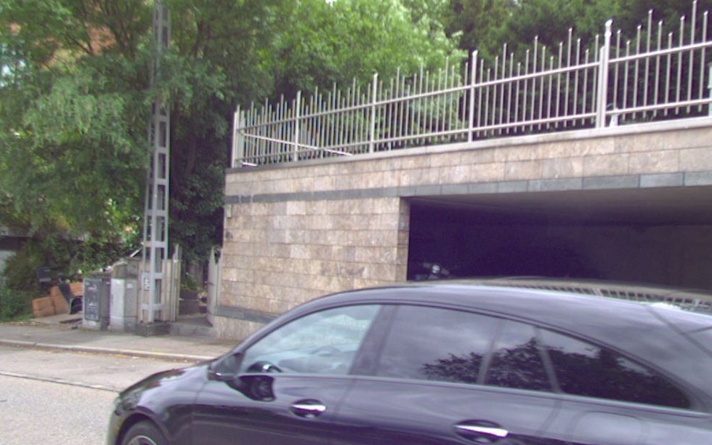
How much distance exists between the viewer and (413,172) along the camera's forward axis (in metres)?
10.9

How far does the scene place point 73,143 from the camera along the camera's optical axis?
52.8 ft

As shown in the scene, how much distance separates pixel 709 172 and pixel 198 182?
483 inches

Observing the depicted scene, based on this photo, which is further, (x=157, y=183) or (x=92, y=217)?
(x=92, y=217)

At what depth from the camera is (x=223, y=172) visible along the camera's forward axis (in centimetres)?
1779

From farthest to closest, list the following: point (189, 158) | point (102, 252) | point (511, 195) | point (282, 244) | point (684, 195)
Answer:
1. point (102, 252)
2. point (189, 158)
3. point (282, 244)
4. point (511, 195)
5. point (684, 195)

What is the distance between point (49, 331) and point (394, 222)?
11.2 metres

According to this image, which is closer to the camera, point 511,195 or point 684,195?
point 684,195

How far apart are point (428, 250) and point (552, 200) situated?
9.27ft

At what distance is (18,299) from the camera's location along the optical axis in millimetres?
20597

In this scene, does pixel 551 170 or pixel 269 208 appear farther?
pixel 269 208

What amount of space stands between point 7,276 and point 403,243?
14294 mm

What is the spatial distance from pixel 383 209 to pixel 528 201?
2.29m

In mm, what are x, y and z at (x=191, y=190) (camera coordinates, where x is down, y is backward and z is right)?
(-733, -17649, -3852)

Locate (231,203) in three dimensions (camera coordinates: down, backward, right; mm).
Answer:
(-414, -17716, -2934)

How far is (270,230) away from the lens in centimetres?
1372

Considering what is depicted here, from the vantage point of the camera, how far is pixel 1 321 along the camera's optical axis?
20232 mm

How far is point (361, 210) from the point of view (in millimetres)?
11730

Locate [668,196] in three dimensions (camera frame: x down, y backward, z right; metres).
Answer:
(-0.34, -9.25, 4.11)

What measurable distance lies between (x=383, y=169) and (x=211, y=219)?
865cm

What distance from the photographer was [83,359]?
13.0 m

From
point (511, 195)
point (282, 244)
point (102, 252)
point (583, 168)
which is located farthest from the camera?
point (102, 252)

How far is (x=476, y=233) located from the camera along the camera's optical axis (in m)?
19.9
